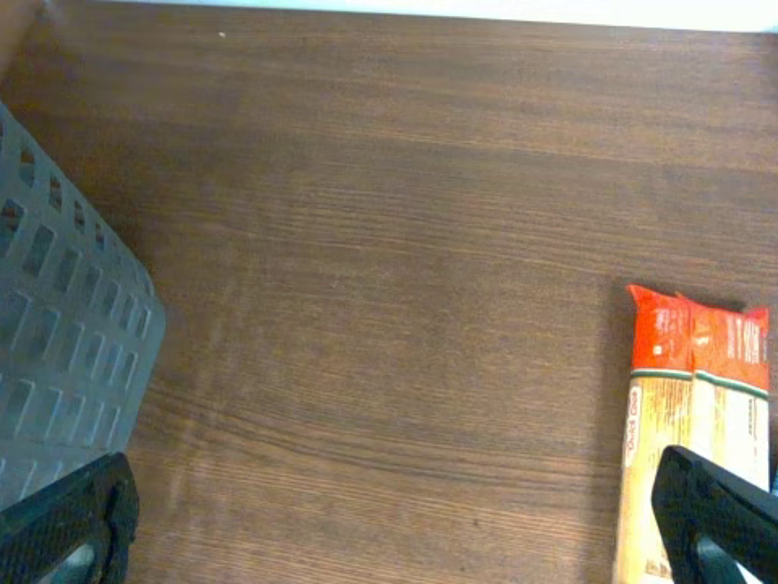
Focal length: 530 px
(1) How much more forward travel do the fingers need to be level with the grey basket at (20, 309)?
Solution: I'd say 13.5 centimetres.
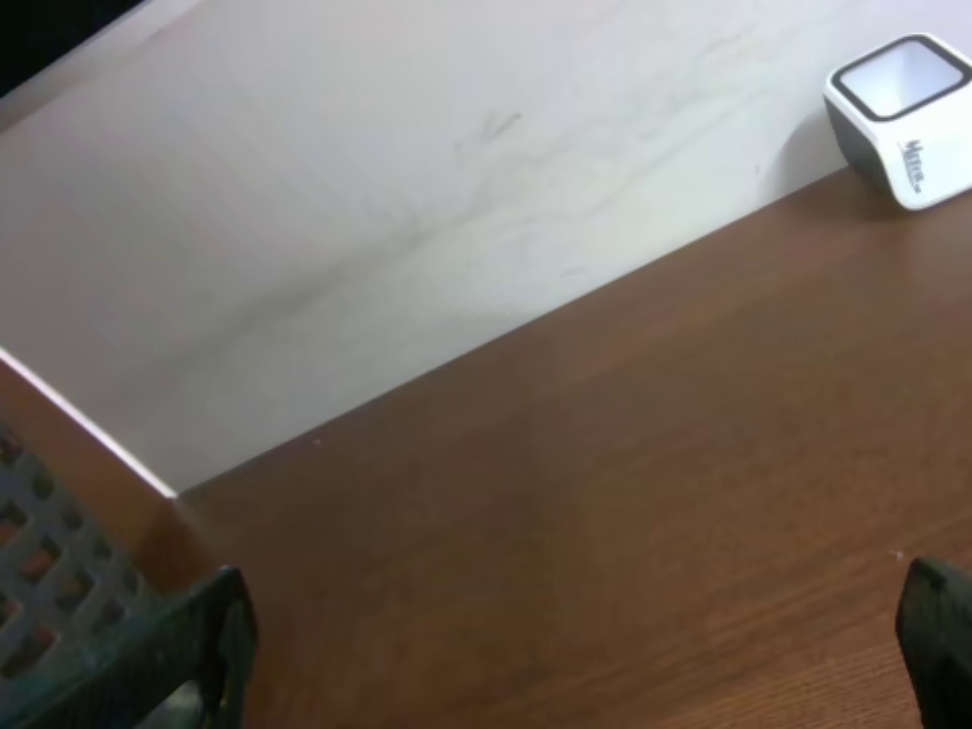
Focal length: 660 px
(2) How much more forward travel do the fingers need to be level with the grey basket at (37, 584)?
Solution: I'd say 15.7 centimetres.
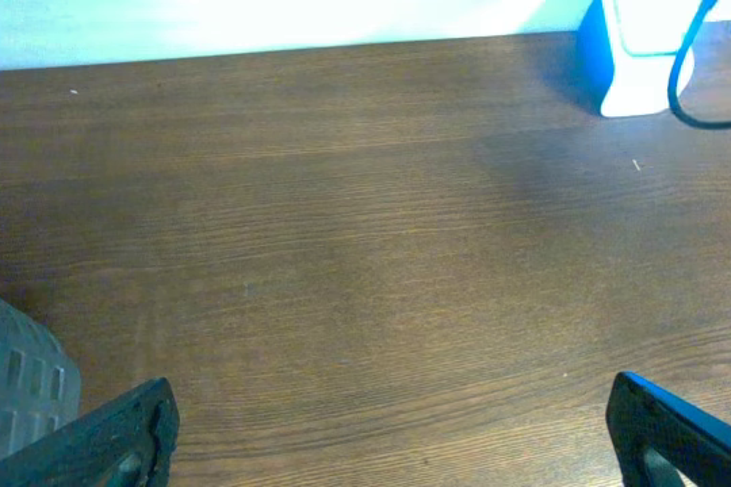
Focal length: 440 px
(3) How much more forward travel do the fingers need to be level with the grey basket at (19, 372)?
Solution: I'd say 12.7 centimetres.
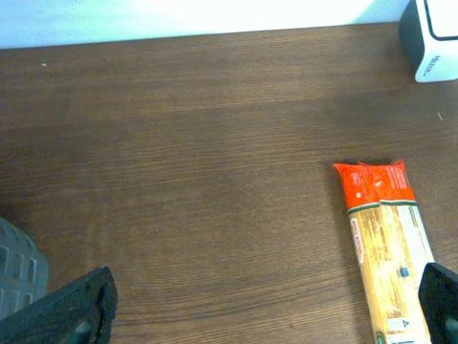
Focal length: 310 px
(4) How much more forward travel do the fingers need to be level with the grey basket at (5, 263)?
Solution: I'd say 12.7 centimetres.
